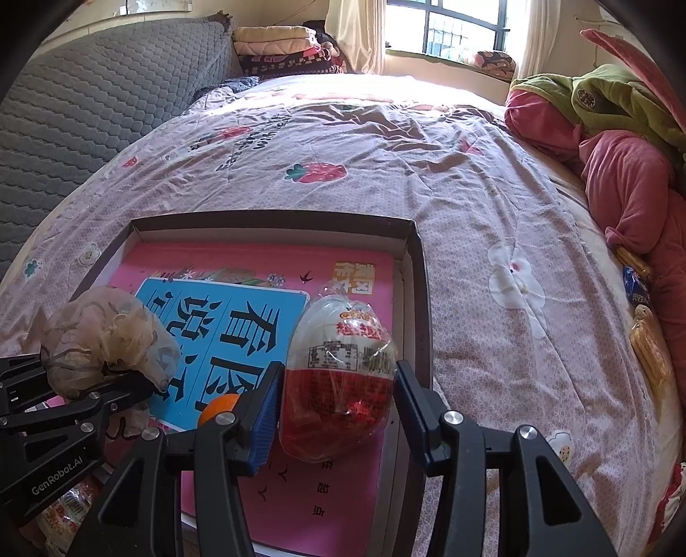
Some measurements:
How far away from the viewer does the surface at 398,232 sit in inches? 7.7
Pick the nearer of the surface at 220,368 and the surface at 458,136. surface at 220,368
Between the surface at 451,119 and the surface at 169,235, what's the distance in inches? 24.6
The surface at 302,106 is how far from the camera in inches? 19.0
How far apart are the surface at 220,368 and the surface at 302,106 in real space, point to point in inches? 23.2
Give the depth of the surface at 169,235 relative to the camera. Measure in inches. 9.0
